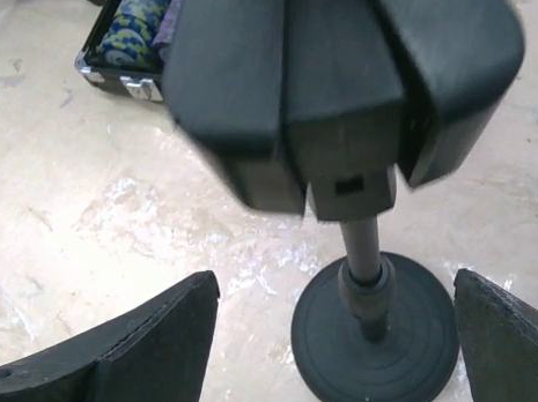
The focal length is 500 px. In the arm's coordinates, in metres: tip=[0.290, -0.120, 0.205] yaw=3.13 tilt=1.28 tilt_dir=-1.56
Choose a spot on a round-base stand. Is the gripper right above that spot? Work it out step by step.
Round-base stand: pixel (374, 379)
Spot straight below the gripper: (331, 310)
Gap right in the picture ≈ 0.009 m
Gap up in the picture ≈ 0.008 m, ignoring height (the point only appears below the landing spot because of the viewpoint)
Picture right, in the arm's axes = (cos(yaw), sin(yaw)) = (cos(3.13), sin(3.13)) = (-1.000, 0.012)
Picture up, in the arm's axes = (-sin(yaw), cos(yaw)) = (-0.012, -1.000)
Move = gap right * picture right + gap up * picture up = 0.009 * (-1.000, 0.012) + 0.008 * (-0.012, -1.000) = (-0.009, -0.008) m
Goal = tip + move = (0.290, -0.120) + (-0.009, -0.008) = (0.281, -0.128) m
Distance to move = sqrt((-0.009)^2 + (-0.008)^2) = 0.012 m
Lined up (within 0.02 m)? 0.012 < 0.02, so yes
